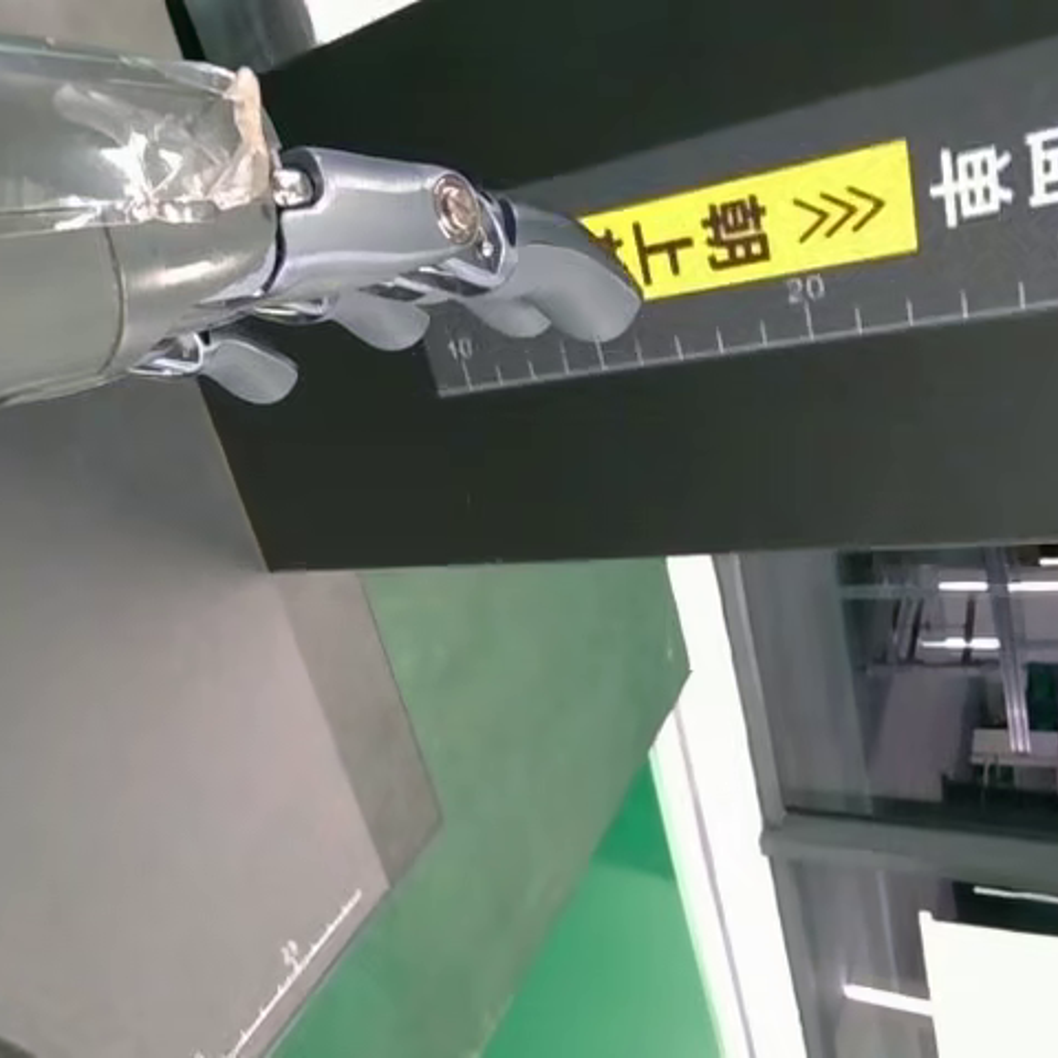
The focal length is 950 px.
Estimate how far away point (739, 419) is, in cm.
22.2
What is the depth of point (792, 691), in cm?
352.5
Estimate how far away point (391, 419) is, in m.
0.277
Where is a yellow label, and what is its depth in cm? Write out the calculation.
Location: (818, 214)
Edge pixels: (745, 180), (765, 279)
Size in pixels = √((765 − 745)² + (279 − 180)²) = 101 px
True size ≈ 2.1 cm
Distance = focal length × true size / size in pixels = 950 × 2.1 / 101 = 19.8 cm
